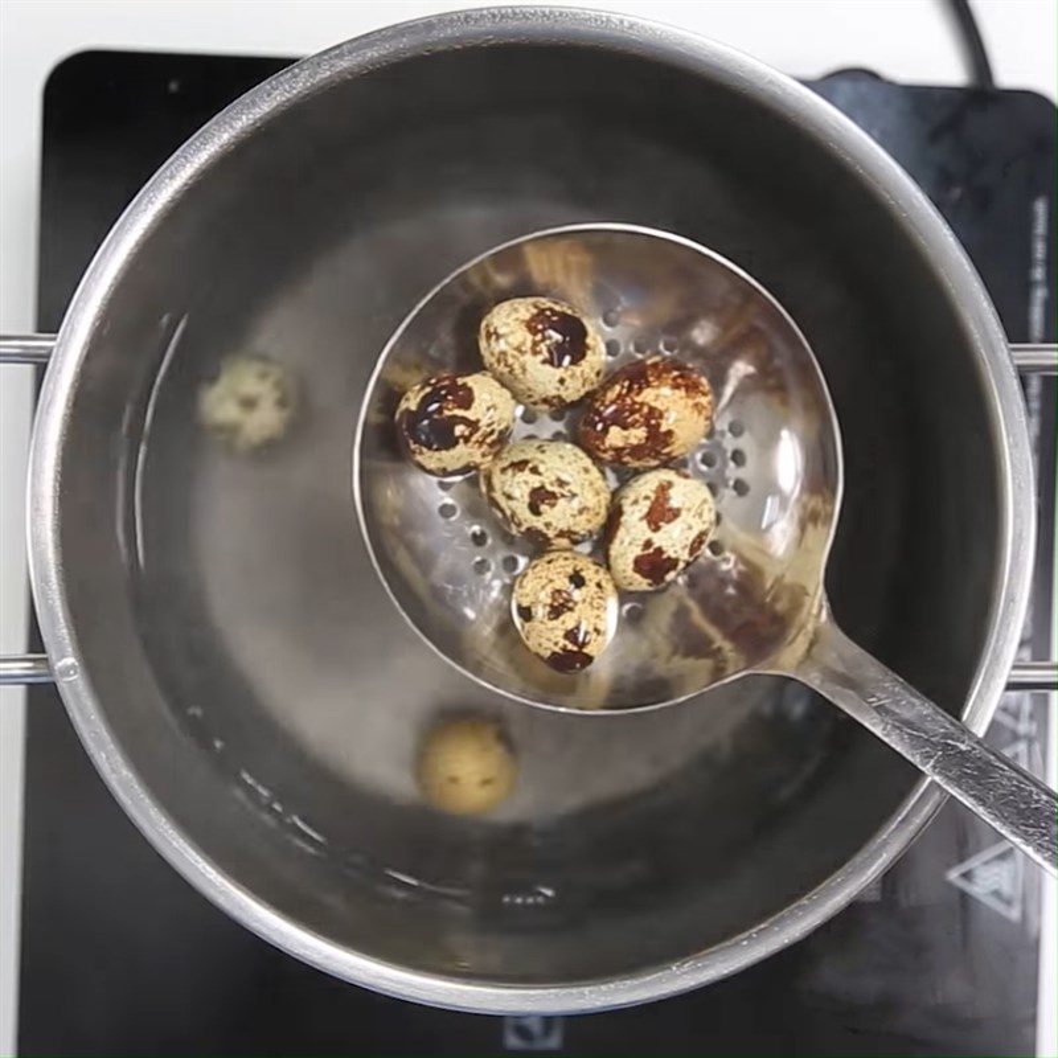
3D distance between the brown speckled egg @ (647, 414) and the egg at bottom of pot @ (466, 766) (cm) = 11.1
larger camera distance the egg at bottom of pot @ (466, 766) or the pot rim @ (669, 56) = egg at bottom of pot
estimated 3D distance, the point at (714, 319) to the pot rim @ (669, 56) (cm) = 8.9
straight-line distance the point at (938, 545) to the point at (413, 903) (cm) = 16.3
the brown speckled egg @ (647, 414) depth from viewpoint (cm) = 49.9
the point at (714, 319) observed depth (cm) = 52.9
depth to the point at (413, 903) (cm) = 51.9
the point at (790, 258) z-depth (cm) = 53.2
